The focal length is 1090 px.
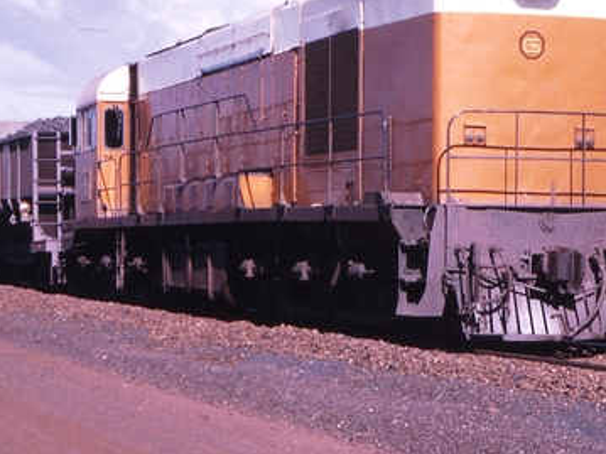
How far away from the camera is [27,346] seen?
13.0 m

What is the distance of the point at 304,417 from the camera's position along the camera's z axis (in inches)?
323

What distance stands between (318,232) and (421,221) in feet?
7.85

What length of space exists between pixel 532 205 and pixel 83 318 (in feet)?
24.6

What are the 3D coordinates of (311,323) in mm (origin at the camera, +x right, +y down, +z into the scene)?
(109, 1276, 14651)

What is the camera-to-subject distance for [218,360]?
36.7ft

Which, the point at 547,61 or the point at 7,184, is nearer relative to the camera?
the point at 547,61

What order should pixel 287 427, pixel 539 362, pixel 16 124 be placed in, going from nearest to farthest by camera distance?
pixel 287 427, pixel 539 362, pixel 16 124

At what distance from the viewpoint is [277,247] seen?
1395 cm

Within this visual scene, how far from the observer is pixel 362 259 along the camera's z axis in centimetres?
1254

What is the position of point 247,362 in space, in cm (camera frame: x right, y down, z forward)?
(-55, 133, 1089)

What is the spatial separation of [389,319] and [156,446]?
552 centimetres

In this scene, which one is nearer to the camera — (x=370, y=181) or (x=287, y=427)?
(x=287, y=427)

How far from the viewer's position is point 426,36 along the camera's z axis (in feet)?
38.3

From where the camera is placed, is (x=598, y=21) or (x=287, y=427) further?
(x=598, y=21)

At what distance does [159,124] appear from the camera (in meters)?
18.0

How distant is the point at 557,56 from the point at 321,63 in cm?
301

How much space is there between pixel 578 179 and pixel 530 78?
47.8 inches

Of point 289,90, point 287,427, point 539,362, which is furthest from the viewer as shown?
point 289,90

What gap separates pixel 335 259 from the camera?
13040 mm

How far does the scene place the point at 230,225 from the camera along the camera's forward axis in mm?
14930

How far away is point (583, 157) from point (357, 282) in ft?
9.29

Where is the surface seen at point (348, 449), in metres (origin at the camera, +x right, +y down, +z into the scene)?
(0.30, 1.46, 7.28)
